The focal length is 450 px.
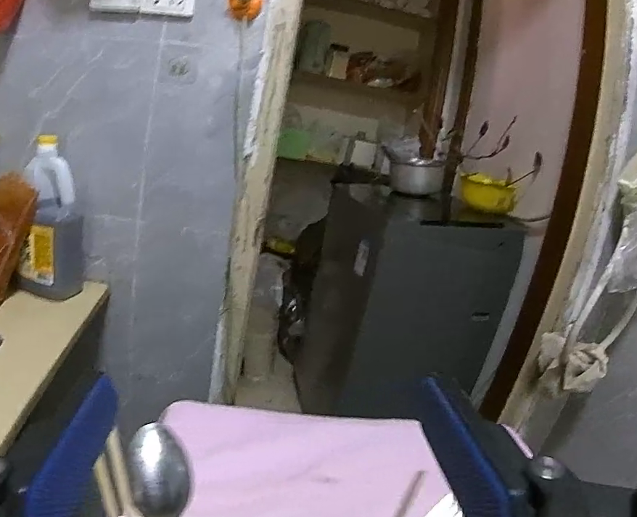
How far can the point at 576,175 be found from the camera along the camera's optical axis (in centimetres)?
88.4

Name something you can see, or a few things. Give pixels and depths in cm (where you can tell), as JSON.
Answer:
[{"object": "pink table", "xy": [312, 462], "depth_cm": 43.2}, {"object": "doorway", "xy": [421, 158]}, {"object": "metal spoon", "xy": [159, 477], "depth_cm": 20.8}]

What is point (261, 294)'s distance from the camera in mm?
1723

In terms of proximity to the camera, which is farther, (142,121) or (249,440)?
(142,121)

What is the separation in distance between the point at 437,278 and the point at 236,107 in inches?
31.03

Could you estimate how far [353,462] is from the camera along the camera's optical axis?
44.5cm

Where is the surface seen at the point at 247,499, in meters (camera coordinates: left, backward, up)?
(0.060, -0.363, -0.221)

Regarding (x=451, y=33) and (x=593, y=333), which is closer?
(x=593, y=333)

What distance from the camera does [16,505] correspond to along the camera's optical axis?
0.190 ft

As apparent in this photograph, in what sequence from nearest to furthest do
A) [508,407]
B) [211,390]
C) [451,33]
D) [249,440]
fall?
[249,440]
[211,390]
[508,407]
[451,33]

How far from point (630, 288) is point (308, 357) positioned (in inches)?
46.84

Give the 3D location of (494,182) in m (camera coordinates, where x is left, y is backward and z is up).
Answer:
(-0.556, -1.316, 0.235)

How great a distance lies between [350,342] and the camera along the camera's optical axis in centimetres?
129.9

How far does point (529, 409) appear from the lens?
975 mm

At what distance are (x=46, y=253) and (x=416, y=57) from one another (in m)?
1.903

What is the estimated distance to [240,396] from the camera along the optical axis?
1.717m

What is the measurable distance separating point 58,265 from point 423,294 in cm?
94.6

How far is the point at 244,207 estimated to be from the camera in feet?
2.392
